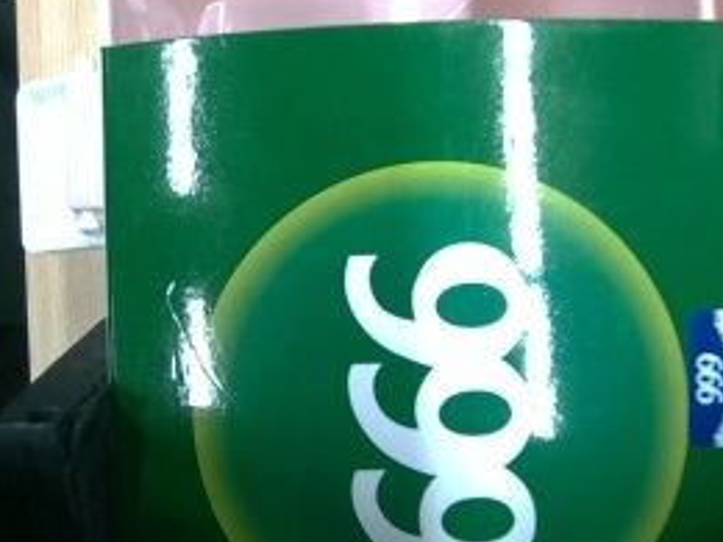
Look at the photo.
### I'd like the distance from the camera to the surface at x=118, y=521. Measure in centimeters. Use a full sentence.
The camera sees the surface at x=118, y=521 at a depth of 7.2 centimetres.

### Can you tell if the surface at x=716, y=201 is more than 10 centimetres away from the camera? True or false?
false

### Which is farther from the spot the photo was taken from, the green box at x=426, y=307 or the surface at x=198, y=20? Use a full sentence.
Comparing the surface at x=198, y=20 and the green box at x=426, y=307, the more distant object is the surface at x=198, y=20.

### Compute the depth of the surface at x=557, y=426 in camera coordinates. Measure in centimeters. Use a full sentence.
The distance between the lens and the surface at x=557, y=426 is 6.9 centimetres.

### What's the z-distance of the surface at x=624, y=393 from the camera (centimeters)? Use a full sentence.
The surface at x=624, y=393 lies at roughly 6.9 centimetres from the camera.

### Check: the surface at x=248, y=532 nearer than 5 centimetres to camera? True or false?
false

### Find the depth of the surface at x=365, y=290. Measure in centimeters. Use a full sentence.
The distance between the lens and the surface at x=365, y=290 is 6.9 centimetres.

